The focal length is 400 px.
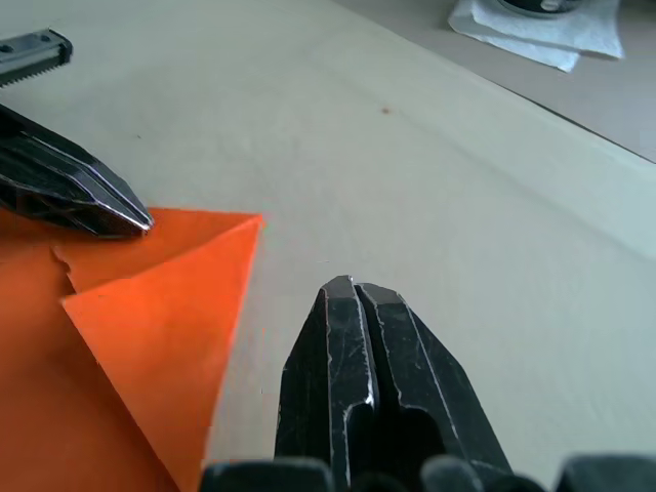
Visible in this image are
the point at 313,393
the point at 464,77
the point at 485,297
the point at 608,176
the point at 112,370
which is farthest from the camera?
the point at 464,77

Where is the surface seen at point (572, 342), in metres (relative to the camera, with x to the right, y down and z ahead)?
(0.090, 0.037, 0.146)

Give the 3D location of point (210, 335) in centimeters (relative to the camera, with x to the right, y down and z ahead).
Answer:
(-3.9, 3.1, 13.4)

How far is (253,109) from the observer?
204mm

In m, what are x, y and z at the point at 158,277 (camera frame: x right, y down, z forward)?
(-0.060, 0.012, 0.142)

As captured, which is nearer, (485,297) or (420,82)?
(485,297)

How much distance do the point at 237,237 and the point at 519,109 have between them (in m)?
0.162

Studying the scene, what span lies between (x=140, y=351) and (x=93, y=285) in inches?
1.30

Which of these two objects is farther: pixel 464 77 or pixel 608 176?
pixel 464 77

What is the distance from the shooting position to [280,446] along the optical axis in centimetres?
5.6

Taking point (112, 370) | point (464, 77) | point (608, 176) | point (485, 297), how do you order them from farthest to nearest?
point (464, 77)
point (608, 176)
point (485, 297)
point (112, 370)

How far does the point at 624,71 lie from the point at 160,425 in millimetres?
287

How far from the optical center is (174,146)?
0.617 feet

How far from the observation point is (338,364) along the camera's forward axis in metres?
0.064

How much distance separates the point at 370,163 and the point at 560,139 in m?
0.099

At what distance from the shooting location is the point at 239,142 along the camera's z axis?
191 mm

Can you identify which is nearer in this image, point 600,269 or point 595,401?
point 595,401

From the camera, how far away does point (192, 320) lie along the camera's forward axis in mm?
136

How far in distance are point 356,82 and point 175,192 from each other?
0.113 meters

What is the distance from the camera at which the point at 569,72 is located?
0.223 metres

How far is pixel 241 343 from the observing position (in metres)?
0.135

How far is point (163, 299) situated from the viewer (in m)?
0.138

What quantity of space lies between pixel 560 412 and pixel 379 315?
0.099m
